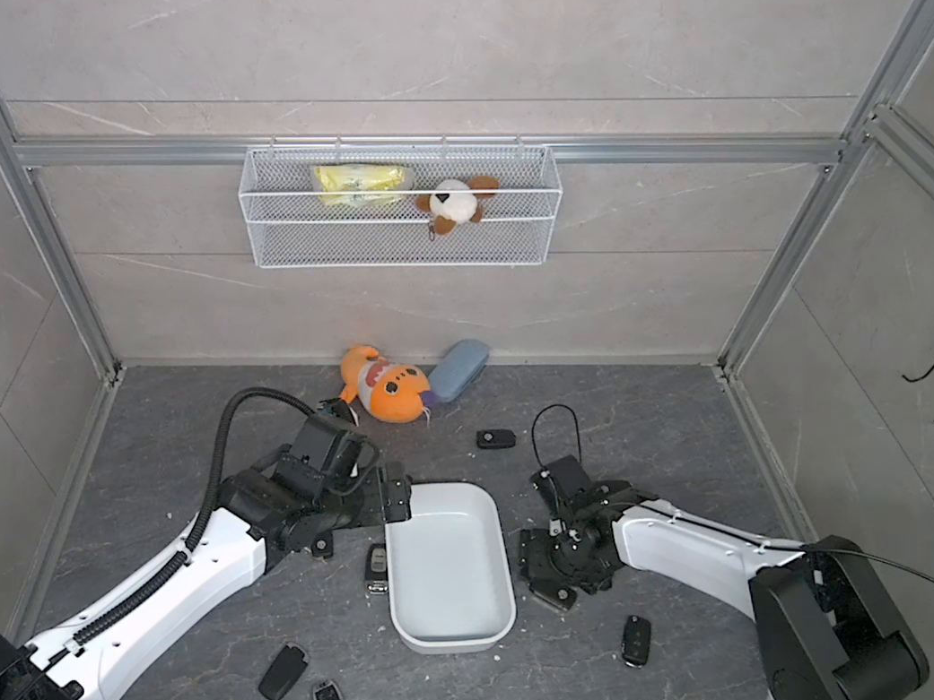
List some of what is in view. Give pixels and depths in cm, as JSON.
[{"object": "large black key front", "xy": [285, 669], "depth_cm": 86.6}]
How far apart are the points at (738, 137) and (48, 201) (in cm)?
103.1
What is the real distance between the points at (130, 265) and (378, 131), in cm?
48.4
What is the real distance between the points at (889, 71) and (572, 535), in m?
0.75
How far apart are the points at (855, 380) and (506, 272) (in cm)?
54.7
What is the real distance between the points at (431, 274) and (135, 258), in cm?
49.9
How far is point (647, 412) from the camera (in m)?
1.16
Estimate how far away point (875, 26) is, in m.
0.83
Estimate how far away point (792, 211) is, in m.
1.03
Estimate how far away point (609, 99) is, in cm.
89.3
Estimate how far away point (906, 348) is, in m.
0.85
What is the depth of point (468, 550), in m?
0.98
